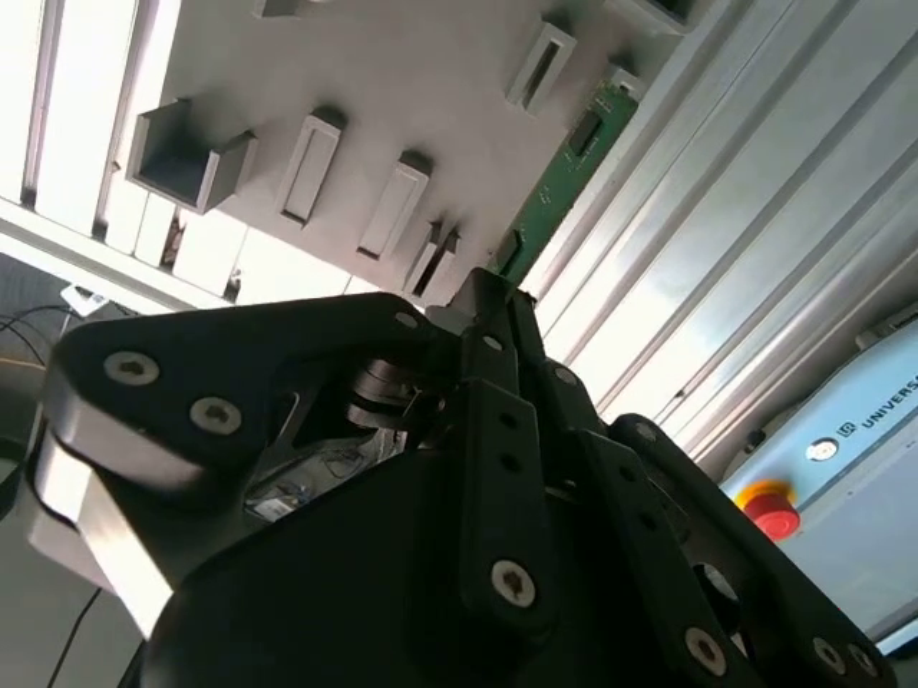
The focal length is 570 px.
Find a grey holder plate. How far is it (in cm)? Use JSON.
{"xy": [403, 86], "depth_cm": 27.1}
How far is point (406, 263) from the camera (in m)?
0.316
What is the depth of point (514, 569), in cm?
6.8
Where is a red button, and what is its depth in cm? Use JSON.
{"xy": [768, 505], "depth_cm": 33.8}
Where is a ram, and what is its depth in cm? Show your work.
Position in the image: (567, 172)
Edges: (546, 169), (581, 192)
Size in pixels = sqrt((581 - 546)^2 + (192 - 169)^2) = 42 px
Real size: about 1.3 cm
Distance = focal length * real size / size in pixels = 570 * 1.3 / 42 = 17.6 cm
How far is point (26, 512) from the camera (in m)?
0.083
